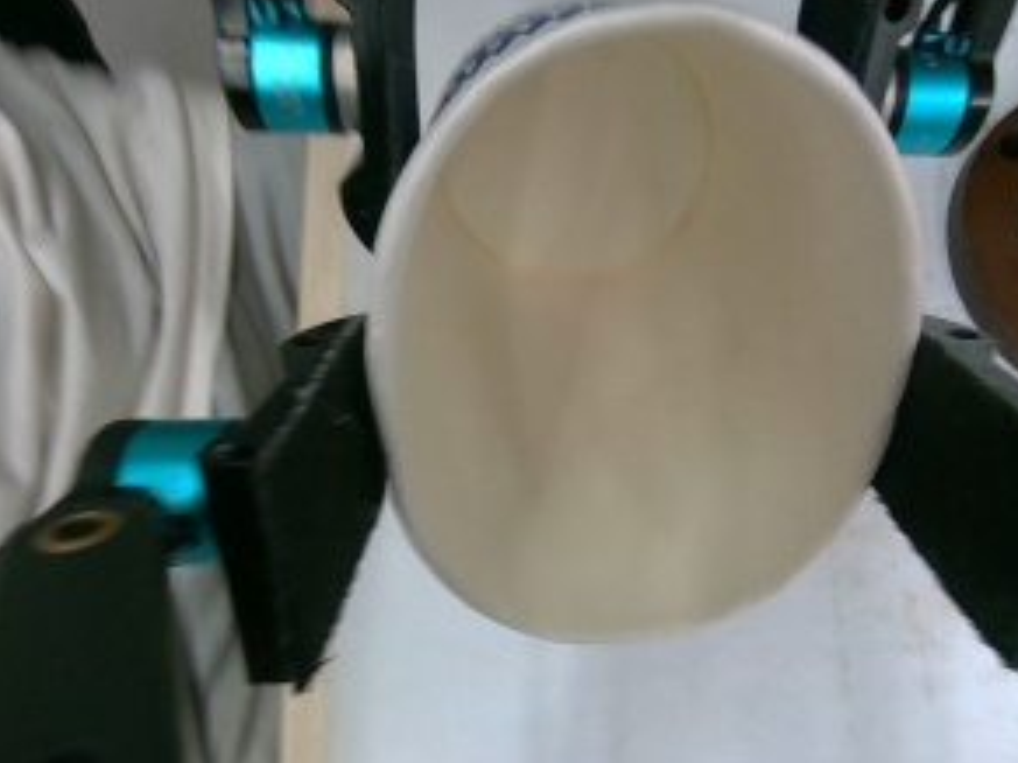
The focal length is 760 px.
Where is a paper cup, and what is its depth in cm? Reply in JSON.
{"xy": [645, 313], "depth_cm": 12.9}
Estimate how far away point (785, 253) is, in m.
0.103
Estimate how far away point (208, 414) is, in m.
0.284
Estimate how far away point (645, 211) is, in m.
0.130
